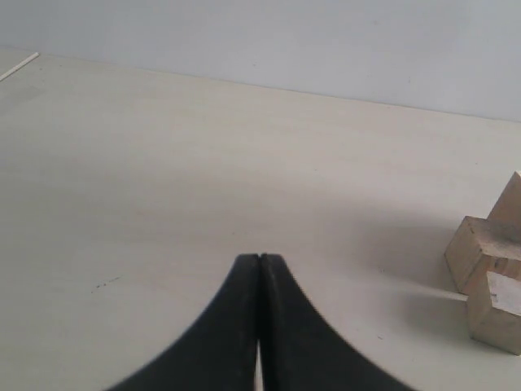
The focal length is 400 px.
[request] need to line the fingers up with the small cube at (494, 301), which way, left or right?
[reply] right
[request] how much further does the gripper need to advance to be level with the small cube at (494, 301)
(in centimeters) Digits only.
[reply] 14.6
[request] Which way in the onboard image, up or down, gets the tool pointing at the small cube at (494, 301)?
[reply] down
